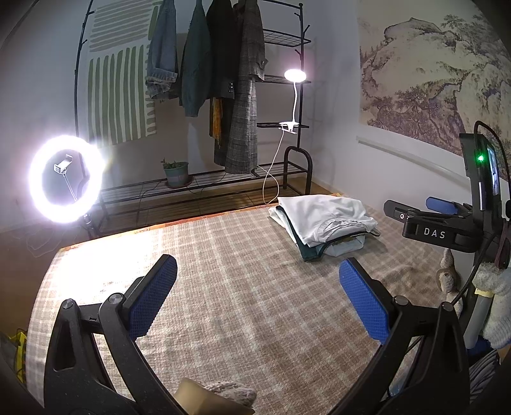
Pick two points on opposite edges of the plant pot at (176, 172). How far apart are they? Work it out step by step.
Actual size ≈ 11.4 cm
Opposite edges: (176, 167), (181, 187)
Size in pixels = √((181 - 176)² + (187 - 167)²) = 21 px
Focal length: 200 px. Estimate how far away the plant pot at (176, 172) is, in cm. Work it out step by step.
Distance from the camera = focal length × actual size / size in pixels = 200 × 11.4 / 21 = 108.6 cm
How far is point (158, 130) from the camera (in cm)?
123.7
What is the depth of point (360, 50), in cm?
89.5
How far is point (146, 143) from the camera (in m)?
1.237
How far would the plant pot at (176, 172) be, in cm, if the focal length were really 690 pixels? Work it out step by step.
Distance from the camera = focal length × actual size / size in pixels = 690 × 11.4 / 21 = 374.6 cm
